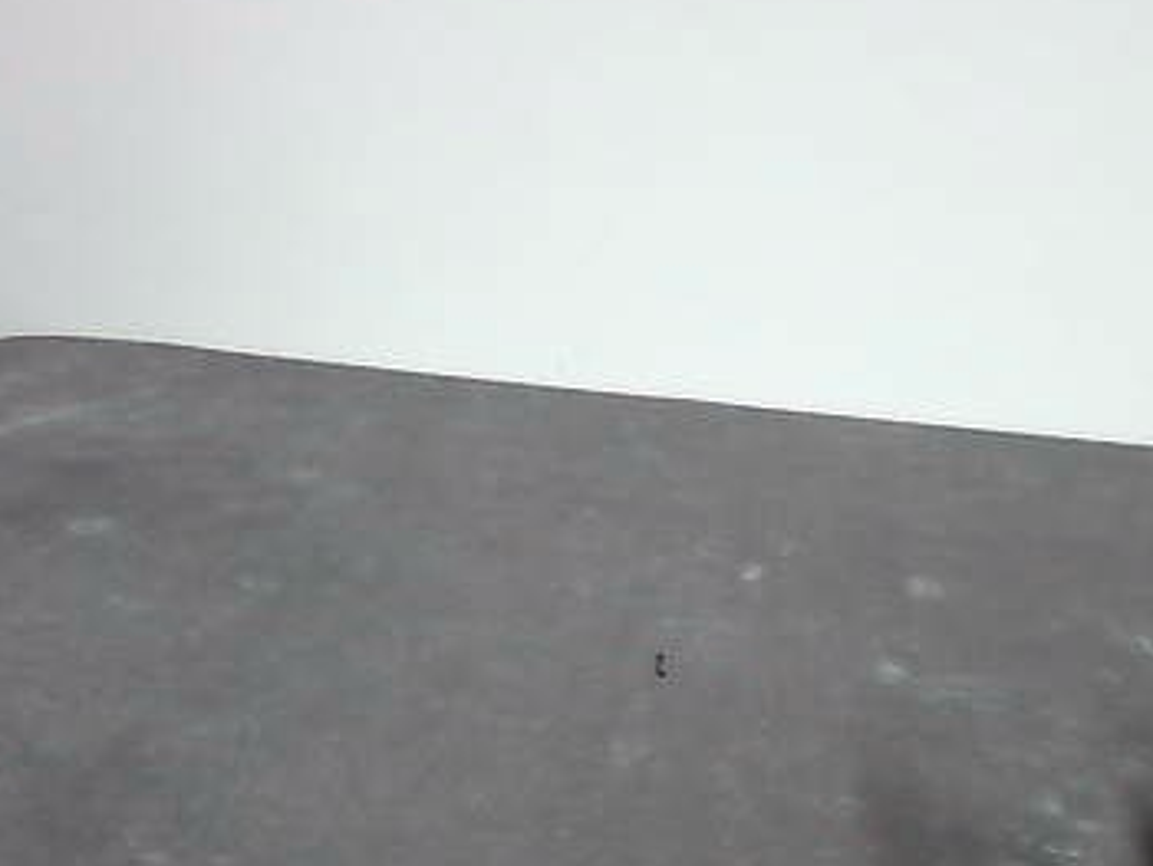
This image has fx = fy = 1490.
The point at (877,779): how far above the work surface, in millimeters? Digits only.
0
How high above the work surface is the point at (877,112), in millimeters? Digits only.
142
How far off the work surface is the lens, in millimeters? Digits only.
225
